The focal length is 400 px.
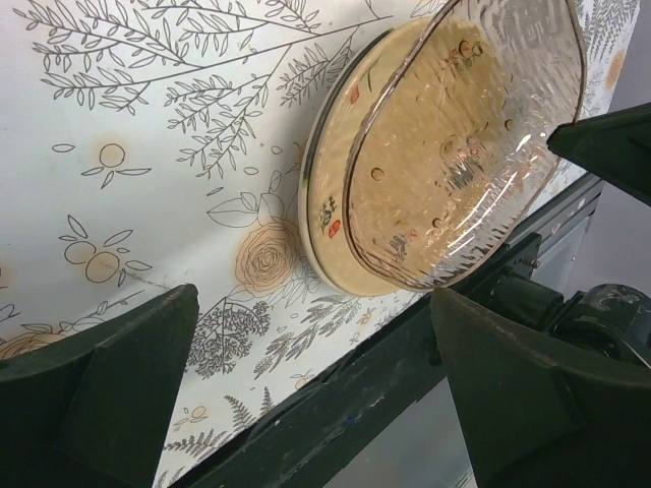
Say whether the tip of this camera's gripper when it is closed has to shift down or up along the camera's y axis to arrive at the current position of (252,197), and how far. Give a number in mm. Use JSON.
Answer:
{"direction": "up", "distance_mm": 41}

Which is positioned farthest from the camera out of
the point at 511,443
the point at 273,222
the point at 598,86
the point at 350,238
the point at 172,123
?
the point at 598,86

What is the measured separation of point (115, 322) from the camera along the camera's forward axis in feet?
0.339

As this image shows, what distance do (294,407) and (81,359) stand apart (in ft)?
0.714

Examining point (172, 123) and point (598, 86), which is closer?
point (172, 123)

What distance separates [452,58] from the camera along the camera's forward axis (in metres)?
0.205

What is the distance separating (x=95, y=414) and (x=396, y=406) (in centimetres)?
34.2

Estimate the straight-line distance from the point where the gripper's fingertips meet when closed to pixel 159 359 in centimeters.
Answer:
5.8

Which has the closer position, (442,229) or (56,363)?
(56,363)

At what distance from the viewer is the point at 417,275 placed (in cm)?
25.6

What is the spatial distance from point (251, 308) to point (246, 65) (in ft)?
0.378

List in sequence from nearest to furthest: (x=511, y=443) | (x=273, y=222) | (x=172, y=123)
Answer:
(x=511, y=443) → (x=172, y=123) → (x=273, y=222)

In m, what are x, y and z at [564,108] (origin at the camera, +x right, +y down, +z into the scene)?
(0.143, -0.081, 0.229)

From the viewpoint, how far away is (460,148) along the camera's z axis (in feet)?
0.810

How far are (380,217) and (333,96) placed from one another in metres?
0.086

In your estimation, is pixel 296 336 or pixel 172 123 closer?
pixel 172 123

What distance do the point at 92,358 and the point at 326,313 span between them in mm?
178

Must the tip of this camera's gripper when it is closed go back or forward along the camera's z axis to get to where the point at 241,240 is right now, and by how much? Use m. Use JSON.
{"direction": "forward", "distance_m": 0.037}

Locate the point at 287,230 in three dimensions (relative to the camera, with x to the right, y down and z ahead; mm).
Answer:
(-15, -9, 203)

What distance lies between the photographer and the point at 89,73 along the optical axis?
4.84 inches

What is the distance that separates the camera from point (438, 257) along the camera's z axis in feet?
0.865

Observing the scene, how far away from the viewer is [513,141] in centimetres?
24.8

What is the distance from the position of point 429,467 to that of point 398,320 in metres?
0.333

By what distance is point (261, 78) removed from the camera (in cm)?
16.2

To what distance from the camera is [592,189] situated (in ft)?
1.803

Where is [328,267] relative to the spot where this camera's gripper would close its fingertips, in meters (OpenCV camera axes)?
(0.007, -0.008, 0.051)

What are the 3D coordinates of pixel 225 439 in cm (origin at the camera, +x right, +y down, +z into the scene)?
(-5.4, 11.2, 23.2)
